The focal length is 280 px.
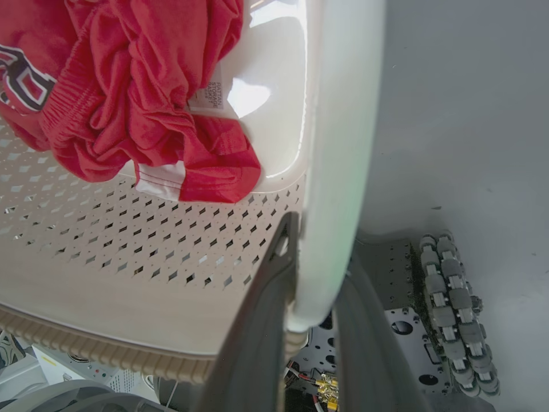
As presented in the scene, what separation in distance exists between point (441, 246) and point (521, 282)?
0.17 metres

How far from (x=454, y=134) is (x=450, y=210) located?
0.11m

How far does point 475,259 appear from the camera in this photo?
1.249 ft

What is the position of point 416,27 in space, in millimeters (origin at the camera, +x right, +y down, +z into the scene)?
(164, -209, 304)

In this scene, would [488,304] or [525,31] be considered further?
[488,304]

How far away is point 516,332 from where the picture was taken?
0.40 m

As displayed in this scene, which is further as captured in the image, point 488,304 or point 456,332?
point 488,304

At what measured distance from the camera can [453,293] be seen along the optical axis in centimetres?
28.7

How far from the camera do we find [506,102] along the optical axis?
0.963ft

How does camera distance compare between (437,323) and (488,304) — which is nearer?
(437,323)

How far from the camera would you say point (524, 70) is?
275 millimetres

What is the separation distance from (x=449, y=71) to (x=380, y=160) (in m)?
0.14

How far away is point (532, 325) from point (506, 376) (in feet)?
0.42

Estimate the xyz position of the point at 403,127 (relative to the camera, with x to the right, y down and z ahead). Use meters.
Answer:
(0.170, -0.104, 0.352)

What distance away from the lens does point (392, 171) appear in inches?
14.98

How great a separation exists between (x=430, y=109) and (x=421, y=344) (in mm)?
282

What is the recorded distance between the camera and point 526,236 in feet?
1.12

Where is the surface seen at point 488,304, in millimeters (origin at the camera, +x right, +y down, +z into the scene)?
(334, 155, 400)

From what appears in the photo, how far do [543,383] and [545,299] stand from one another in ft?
0.62

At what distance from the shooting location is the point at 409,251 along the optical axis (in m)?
0.36

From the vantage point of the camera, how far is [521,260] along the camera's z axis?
357 mm
